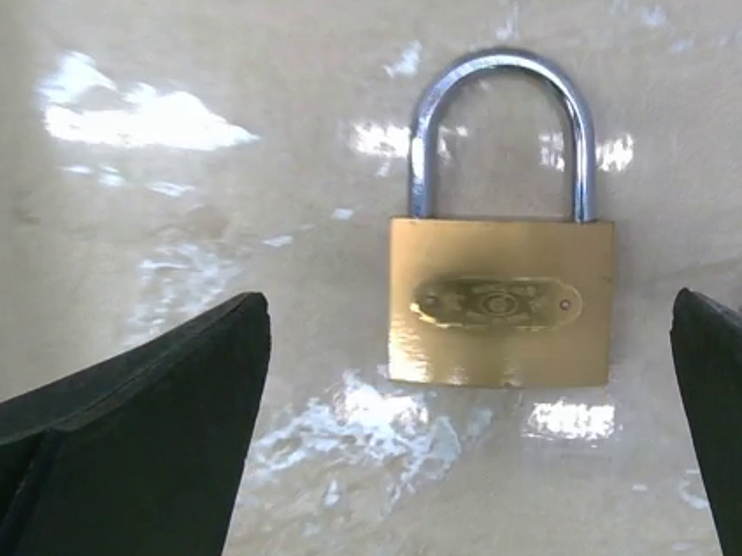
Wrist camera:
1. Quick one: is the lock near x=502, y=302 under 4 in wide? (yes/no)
yes
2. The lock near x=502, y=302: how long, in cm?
10.1 cm
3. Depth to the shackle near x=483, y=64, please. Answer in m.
0.207 m
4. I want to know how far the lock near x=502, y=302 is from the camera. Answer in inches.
8.0 in
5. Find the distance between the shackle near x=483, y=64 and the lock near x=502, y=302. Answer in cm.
7.1 cm
